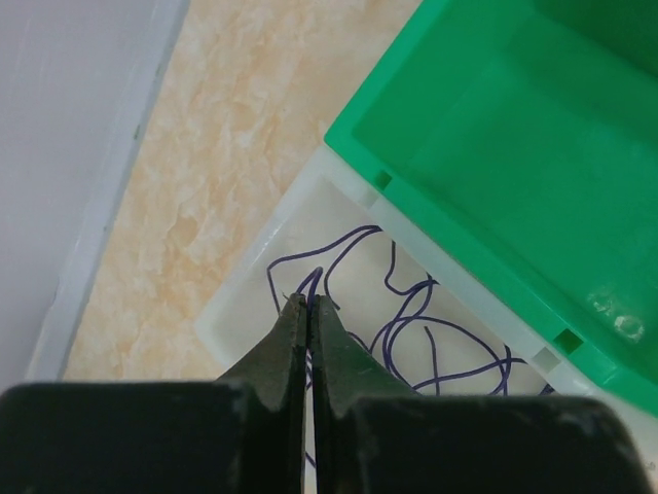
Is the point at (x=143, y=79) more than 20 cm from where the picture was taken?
Yep.
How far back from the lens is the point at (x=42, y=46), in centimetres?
30.8 cm, roughly.
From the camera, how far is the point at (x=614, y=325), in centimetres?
I'd say 20.8 cm.
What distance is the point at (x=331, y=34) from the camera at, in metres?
It's 0.284 m away.
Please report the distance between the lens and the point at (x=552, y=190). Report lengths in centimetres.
The depth is 22.3 cm.
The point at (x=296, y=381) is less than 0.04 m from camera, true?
Nope.
